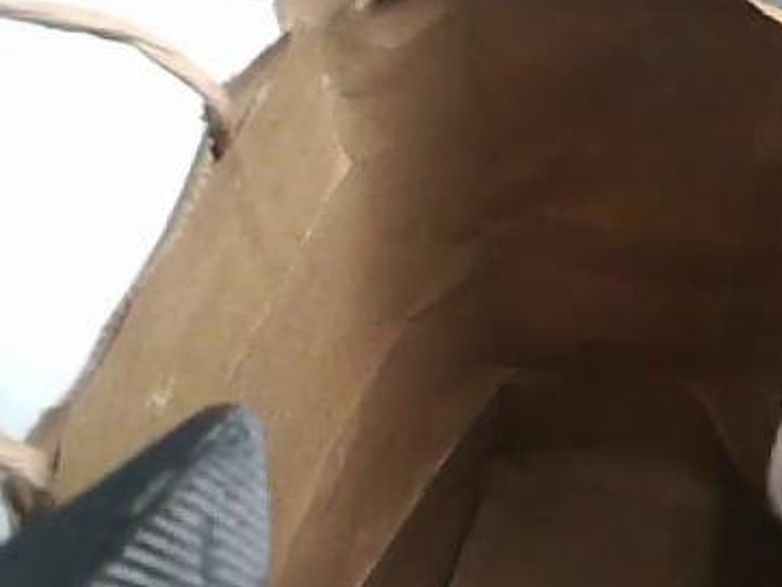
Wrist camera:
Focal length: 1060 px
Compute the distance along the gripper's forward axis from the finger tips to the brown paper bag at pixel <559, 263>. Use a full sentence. Only counting the approach direction, the brown paper bag at pixel <559, 263> is forward of the fingertip plane by 185 mm.
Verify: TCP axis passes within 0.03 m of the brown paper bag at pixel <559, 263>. no
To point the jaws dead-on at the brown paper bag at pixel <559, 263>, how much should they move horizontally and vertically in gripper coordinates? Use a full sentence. To center the brown paper bag at pixel <559, 263> on the tool axis, the gripper moves 8 mm to the right and 40 mm down.
